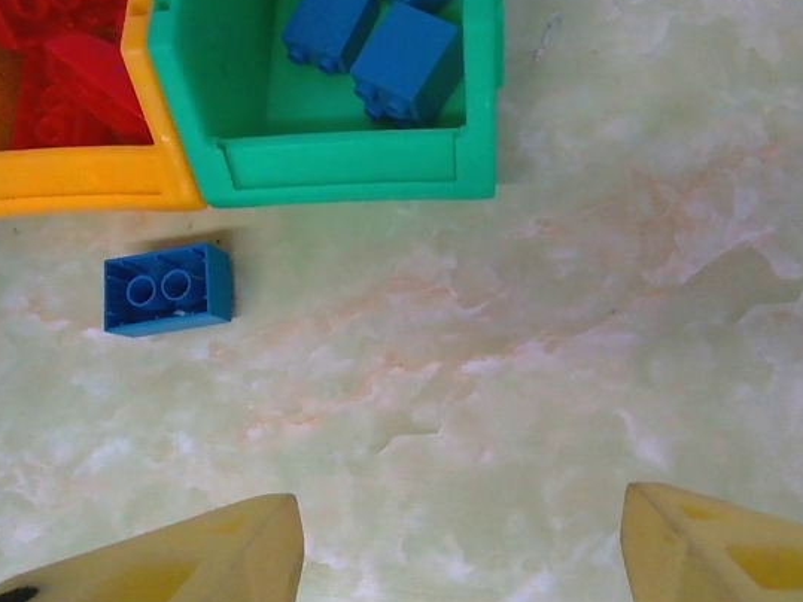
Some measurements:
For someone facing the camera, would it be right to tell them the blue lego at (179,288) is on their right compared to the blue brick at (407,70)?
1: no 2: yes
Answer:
2
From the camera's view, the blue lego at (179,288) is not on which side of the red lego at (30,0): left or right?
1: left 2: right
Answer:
1
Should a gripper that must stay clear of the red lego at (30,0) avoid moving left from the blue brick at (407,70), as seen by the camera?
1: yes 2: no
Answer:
1
